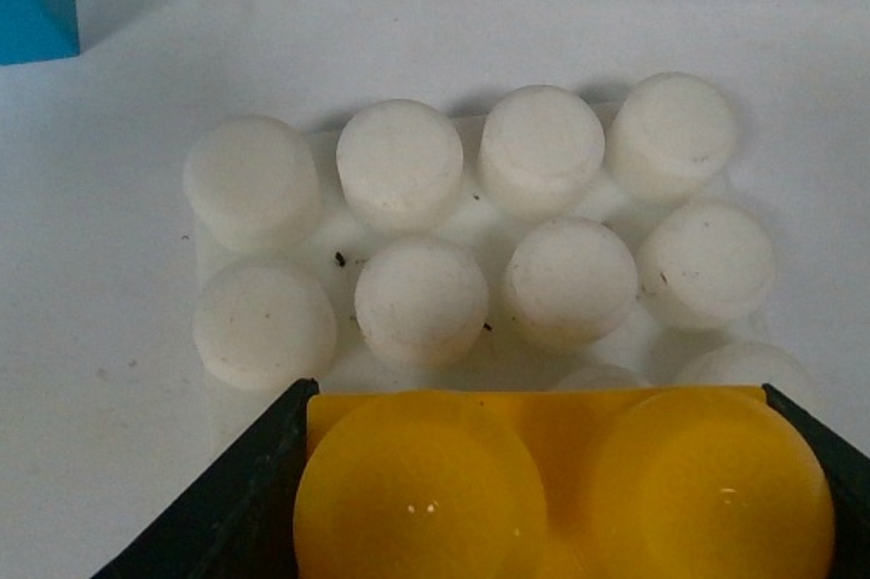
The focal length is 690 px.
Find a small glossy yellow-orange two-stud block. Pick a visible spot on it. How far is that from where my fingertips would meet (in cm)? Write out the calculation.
Where the fingertips would meet: pixel (535, 407), depth ≈ 10.2 cm
Small glossy yellow-orange two-stud block: pixel (465, 519), depth ≈ 6.7 cm
Forward = object depth − fingertip depth = 6.7 − 10.2 = -3.5 cm
Right of the fingertips ≈ -1.0 cm
Down from the fingertips ≈ 0.5 cm
Total distance = √(forward² + right² + down²) = √((-3.5)² + (-1.0)² + 0.5²) = 3.7 cm
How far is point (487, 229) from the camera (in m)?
0.160
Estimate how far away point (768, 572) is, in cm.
6.8
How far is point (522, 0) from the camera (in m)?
0.191
